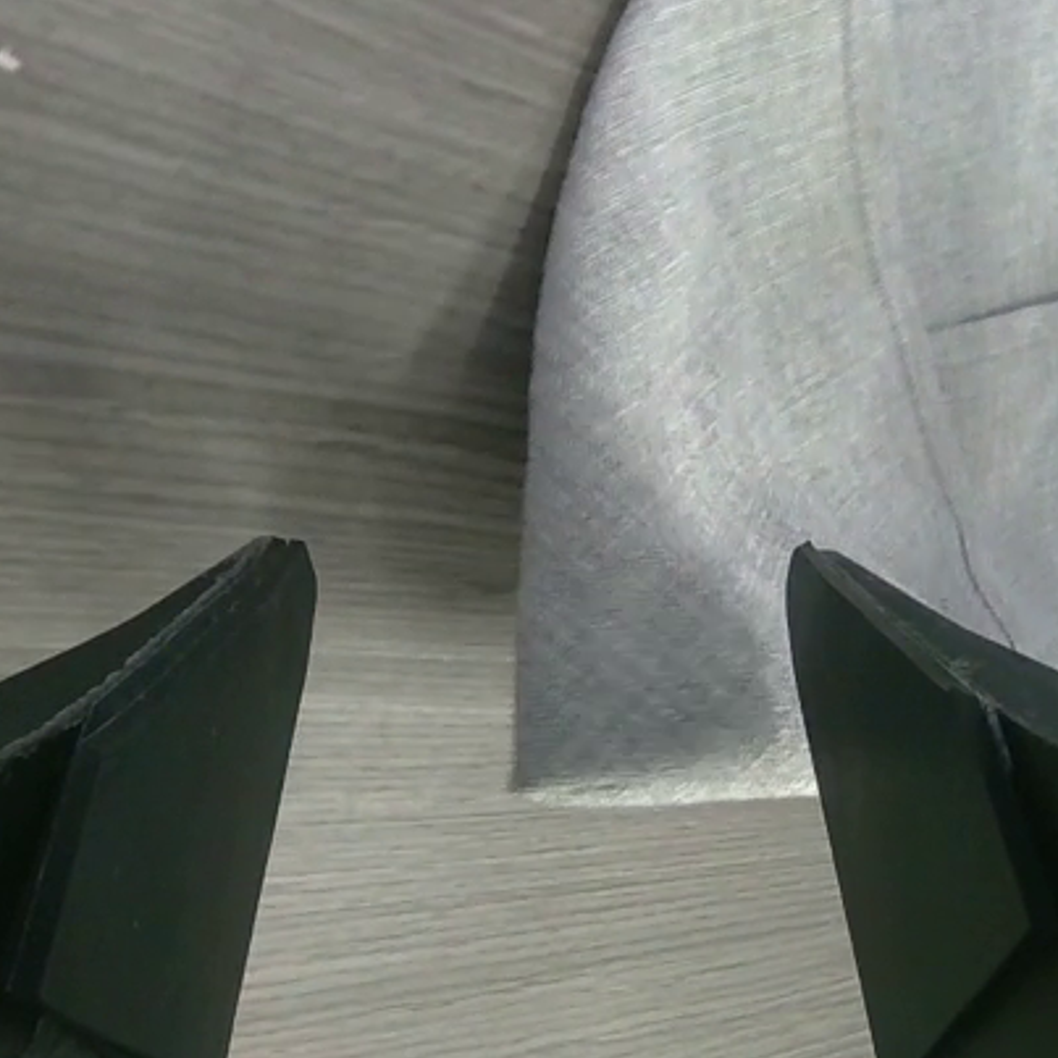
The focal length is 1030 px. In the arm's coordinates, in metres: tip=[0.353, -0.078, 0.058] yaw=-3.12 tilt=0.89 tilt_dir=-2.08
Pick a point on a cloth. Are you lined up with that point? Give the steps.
Cloth: pixel (946, 211)
Where the gripper would land if lowered straight down: (418, 516)
Error right in the image ≈ 0.133 m
Error up in the image ≈ 0.060 m
Image right, in the arm's axes = (cos(yaw), sin(yaw)) = (cos(-3.12), sin(-3.12)) = (-1.000, -0.022)
Image up, in the arm's axes = (-sin(yaw), cos(yaw)) = (0.022, -1.000)
Move = error right · image right + error up · image up = 0.133 · (-1.000, -0.022) + 0.060 · (0.022, -1.000) = (-0.132, -0.063) m
New position = tip + move = (0.353, -0.078) + (-0.132, -0.063) = (0.221, -0.141) m
Length of the move = √((-0.132)² + (-0.063)²) = 0.146 m
Lined up (within 0.02 m)? 0.146 ≥ 0.02, so no
